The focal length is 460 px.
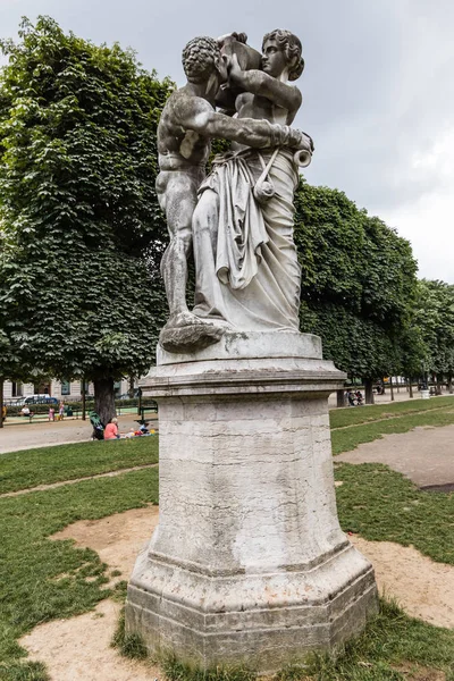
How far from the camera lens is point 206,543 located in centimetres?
311

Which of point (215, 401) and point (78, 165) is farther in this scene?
point (78, 165)

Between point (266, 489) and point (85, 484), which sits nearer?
point (266, 489)

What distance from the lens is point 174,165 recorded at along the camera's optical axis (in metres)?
3.95

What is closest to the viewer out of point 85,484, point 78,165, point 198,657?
point 198,657

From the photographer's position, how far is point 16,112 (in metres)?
12.7

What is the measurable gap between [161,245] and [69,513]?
1091cm

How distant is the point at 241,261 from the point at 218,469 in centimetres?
156

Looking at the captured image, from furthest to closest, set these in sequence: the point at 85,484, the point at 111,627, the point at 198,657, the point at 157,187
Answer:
the point at 85,484, the point at 157,187, the point at 111,627, the point at 198,657

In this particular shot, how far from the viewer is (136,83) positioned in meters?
14.9

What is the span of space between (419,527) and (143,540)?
3.32m

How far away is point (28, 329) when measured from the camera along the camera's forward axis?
12.9 m

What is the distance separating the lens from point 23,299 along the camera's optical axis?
12672mm

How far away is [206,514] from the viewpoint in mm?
3129

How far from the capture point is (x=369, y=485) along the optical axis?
25.1 feet

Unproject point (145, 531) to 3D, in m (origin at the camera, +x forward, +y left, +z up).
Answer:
(5.75, 1.01, -2.39)

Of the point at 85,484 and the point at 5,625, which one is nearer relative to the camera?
the point at 5,625

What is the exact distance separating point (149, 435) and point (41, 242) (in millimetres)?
6696

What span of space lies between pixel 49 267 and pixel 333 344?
46.9 ft

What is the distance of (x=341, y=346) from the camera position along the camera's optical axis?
23.0m

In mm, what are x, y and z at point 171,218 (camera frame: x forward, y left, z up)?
(3846, 459, 1018)

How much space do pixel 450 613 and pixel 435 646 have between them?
2.11 feet

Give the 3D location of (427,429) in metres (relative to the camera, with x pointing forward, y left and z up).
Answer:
(15.23, -6.62, -2.94)
